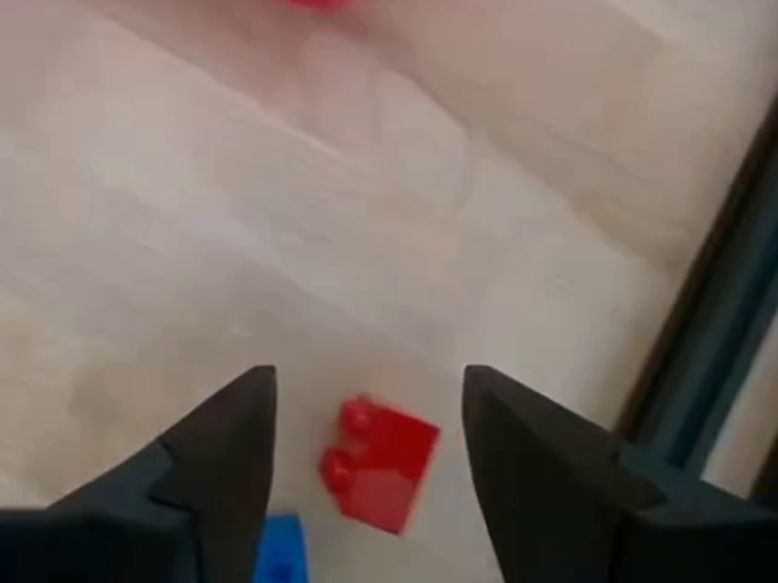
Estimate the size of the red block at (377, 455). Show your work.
Physical size: about 3.4 cm
Edges: (354, 518), (395, 410)
Apparent size = sqrt((395 - 354)^2 + (518 - 410)^2) = 116 px
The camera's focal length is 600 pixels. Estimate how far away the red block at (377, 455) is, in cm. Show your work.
Distance = focal length * physical size / apparent size = 600 * 3.4 / 116 = 17.6 cm
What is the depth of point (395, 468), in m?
0.177
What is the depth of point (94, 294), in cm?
18.6
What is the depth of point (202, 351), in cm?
18.8
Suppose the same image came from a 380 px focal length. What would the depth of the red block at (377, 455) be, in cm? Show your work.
Distance = focal length * physical size / apparent size = 380 * 3.4 / 116 = 11.1 cm
